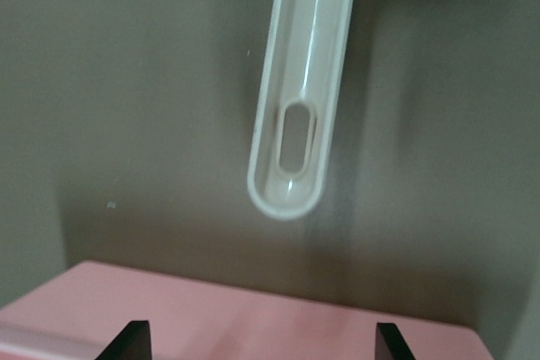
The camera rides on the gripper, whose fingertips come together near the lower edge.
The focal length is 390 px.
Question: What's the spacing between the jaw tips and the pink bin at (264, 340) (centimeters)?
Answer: 6.5cm.

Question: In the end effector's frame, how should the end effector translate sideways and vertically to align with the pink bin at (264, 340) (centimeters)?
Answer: Left: 0.3cm, down: 2.6cm.

